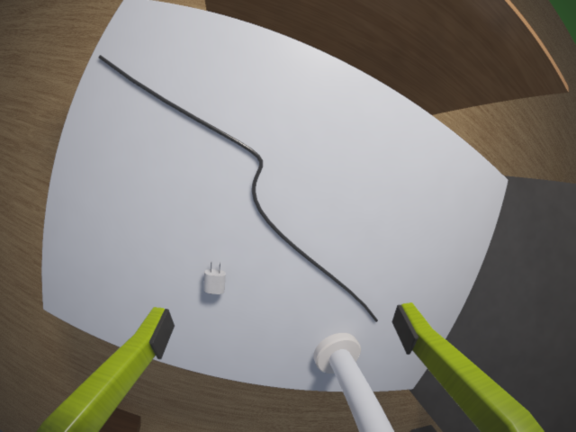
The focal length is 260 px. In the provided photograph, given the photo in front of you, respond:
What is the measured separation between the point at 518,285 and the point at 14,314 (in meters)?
2.551

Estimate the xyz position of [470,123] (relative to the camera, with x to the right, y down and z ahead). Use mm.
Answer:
(1223, -619, 1352)

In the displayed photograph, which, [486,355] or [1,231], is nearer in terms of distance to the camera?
[486,355]

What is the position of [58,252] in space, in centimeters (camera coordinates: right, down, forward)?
(-39.2, 6.2, 31.3)

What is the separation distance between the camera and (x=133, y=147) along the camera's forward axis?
31.7 cm

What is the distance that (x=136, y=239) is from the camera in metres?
0.340

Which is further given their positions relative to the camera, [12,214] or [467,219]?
[12,214]

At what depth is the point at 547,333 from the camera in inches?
10.49

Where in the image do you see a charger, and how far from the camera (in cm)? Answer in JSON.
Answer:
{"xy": [214, 281], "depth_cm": 35.1}

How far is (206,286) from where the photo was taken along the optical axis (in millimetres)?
352

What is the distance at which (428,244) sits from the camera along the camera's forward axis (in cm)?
43.9

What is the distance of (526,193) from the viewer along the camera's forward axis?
40.7cm

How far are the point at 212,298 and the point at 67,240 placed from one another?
27.0 cm

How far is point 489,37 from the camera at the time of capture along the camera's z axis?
0.342 metres

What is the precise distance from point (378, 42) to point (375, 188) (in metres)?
0.490

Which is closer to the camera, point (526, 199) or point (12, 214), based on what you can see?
point (526, 199)

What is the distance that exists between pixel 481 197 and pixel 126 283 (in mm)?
706

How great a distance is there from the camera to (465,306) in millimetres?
490
